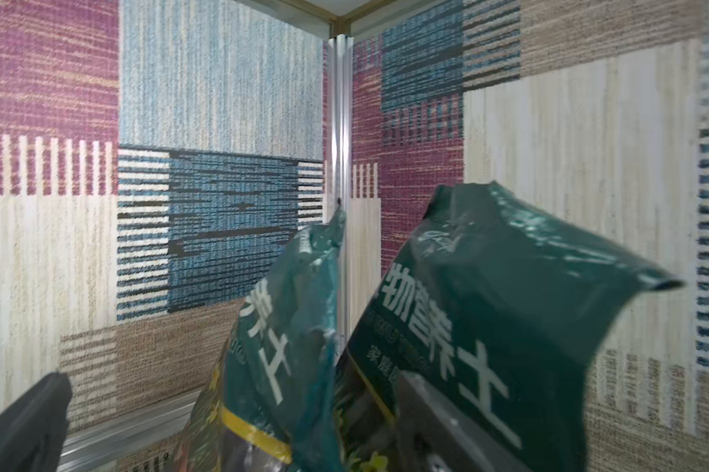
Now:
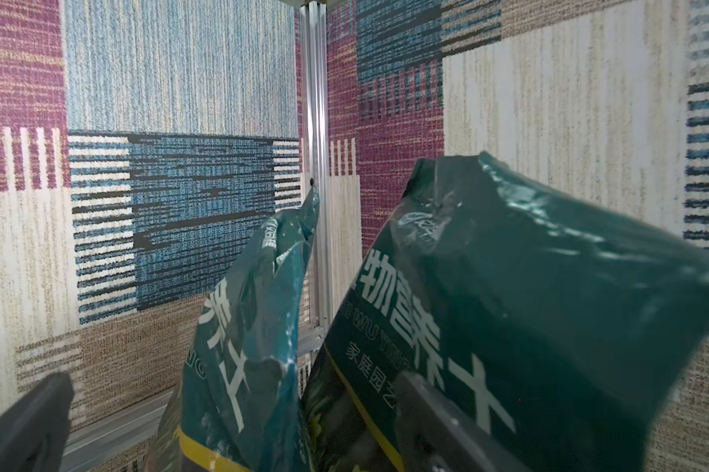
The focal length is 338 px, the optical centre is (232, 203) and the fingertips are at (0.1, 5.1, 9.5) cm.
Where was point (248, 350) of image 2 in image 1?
[289, 333]
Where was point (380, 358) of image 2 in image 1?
[399, 358]
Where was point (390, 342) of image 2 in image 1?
[408, 343]
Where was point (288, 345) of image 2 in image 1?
[330, 320]
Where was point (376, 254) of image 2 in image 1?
[397, 267]
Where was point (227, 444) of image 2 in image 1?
[264, 418]
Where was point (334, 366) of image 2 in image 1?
[356, 367]
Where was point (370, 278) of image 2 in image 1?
[391, 288]
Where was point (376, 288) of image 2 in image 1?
[397, 297]
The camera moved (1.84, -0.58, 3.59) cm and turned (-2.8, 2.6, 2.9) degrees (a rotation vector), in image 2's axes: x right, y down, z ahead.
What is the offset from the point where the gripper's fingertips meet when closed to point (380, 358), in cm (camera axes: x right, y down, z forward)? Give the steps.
Same point in image 1: (399, 358)
Lens distortion: small
Without the rotation = (399, 358) rotated by (2.8, -2.6, -2.9) degrees = (384, 328)
Parallax in y = 328 − 358 = -30 px
Pixels from centre = 328 − 203 = 125 px
Depth = (focal length × move down − pixels from centre × move ahead) / parallax = (338 × (-0.58) − 125 × 3.59) / (-30) = (-196.04 − 448.75) / (-30) = -644.79 / (-30) = 21.5 cm
Right of the camera ≈ 9.4 cm
Down from the camera ≈ 9.2 cm
Offset = (right, down, depth) − fingertips = (9.4, 9.2, 21.5) − (0.1, 5.1, 9.5) = (9.3, 4.1, 12.0) cm
Would the fingertips close on that exact spot? no
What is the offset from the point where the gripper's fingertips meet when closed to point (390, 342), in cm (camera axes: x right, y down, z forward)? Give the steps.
Same point in image 1: (408, 343)
Lens distortion: small
Without the rotation = (408, 343) rotated by (2.8, -2.6, -2.9) degrees = (392, 313)
Parallax in y = 313 − 342 = -29 px
Pixels from centre = 313 − 203 = 110 px
Depth = (focal length × move down − pixels from centre × move ahead) / parallax = (338 × (-0.58) − 110 × 3.59) / (-29) = (-196.04 − 394.9) / (-29) = -590.94 / (-29) = 20.4 cm
Right of the camera ≈ 9.5 cm
Down from the camera ≈ 7.8 cm
Offset = (right, down, depth) − fingertips = (9.5, 7.8, 20.4) − (0.1, 5.1, 9.5) = (9.4, 2.7, 10.9) cm
Would the fingertips close on that exact spot? no
